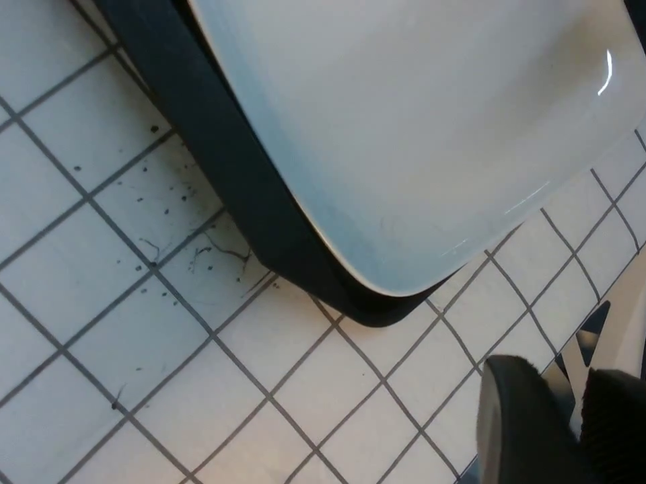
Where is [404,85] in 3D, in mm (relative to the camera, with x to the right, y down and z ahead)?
(42, -81, 314)

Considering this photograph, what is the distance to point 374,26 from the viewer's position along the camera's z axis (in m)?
0.31

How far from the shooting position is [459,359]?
333mm

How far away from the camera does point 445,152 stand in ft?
1.06

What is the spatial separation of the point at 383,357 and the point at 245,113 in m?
0.14

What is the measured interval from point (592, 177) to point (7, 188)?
32.0 cm

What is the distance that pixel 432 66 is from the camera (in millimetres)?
322

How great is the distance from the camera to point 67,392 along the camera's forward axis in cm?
24.9

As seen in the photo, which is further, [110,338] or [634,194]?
[634,194]

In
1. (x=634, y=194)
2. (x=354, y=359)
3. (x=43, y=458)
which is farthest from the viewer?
(x=634, y=194)

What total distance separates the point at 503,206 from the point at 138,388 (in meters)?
0.21

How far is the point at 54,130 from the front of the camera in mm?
247

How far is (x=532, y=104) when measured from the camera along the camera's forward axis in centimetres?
34.9

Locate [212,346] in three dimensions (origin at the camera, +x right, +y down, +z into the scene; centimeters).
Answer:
(-5.0, 4.7, 27.5)

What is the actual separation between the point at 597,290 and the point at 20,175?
326mm

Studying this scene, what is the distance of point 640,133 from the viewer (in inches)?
15.52

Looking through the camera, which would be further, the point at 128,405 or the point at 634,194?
the point at 634,194

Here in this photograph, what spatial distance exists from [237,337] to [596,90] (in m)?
0.25

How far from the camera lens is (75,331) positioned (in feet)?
0.82

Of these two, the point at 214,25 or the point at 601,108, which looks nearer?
the point at 214,25

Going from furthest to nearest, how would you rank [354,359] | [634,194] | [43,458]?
[634,194] > [354,359] > [43,458]

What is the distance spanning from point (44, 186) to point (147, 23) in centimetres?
7.6

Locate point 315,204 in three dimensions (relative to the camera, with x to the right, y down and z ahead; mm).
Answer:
(-3, -18, 287)
